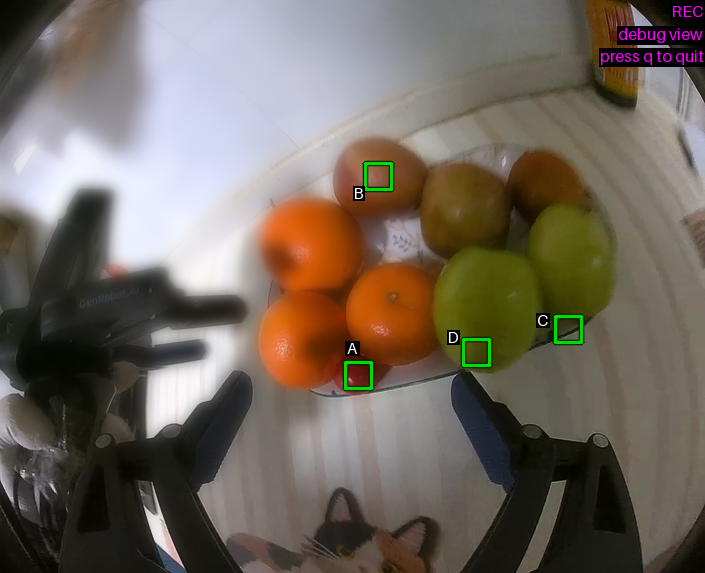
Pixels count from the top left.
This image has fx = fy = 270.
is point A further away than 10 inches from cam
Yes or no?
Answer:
No
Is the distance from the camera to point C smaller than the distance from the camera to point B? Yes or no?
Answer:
Yes
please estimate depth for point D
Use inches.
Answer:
4.5 inches
